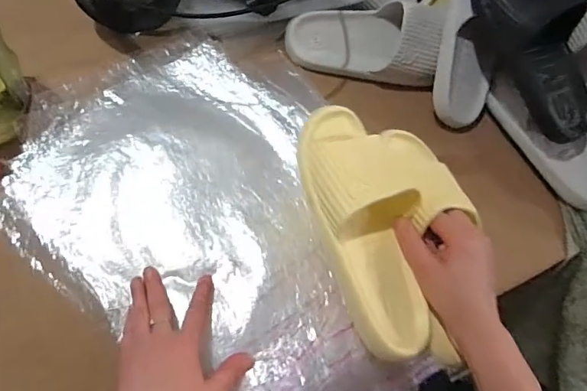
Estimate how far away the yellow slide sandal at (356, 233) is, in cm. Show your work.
Opposite edges: (327, 105), (417, 357)
Physical size ~ 27.2 cm
Size in the image = sqrt((417 - 327)**2 + (357 - 105)**2) = 268 px
Focal length ~ 430 px
Distance from the camera = focal length * physical size / size in the image = 430 * 27.2 / 268 = 43.6 cm
